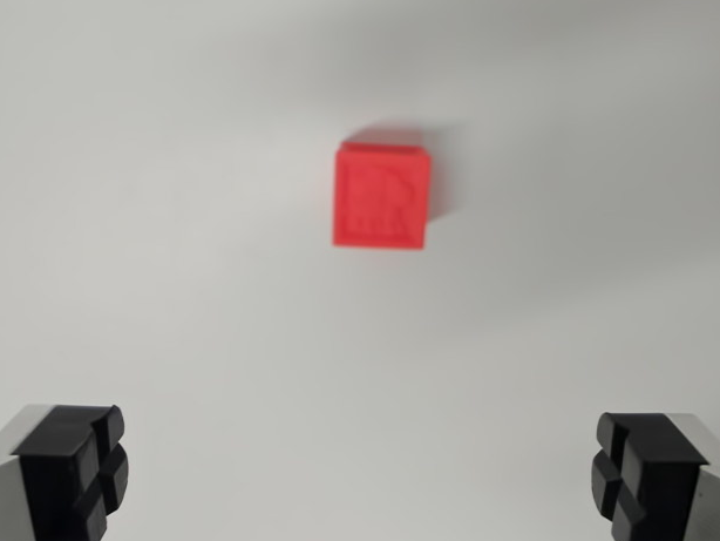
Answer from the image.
The camera is separated from the surface at (x=291, y=450) by 17.6 in.
The camera is separated from the surface at (x=483, y=228) by 15.4 in.
When the surface at (x=483, y=528) and the surface at (x=658, y=177) are compared by camera distance, the farther is the surface at (x=483, y=528).
The camera sees the surface at (x=563, y=106) at a depth of 14.5 in.
Of the surface at (x=636, y=191) and the surface at (x=177, y=500), the lower depth value goes to the surface at (x=636, y=191).
